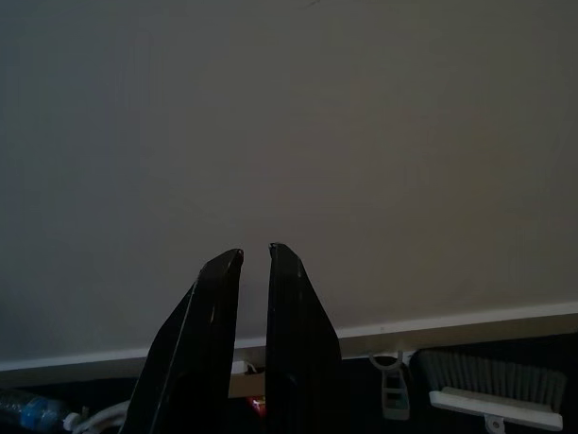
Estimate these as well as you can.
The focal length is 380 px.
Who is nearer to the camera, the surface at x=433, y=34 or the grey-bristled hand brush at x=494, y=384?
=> the surface at x=433, y=34
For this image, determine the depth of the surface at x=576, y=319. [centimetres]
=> 67 cm
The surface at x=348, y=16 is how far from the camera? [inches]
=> 13 in
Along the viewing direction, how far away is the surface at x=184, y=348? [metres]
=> 0.07 m
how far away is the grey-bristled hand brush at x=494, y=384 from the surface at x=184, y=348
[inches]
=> 29 in
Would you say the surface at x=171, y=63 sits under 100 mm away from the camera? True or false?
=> false
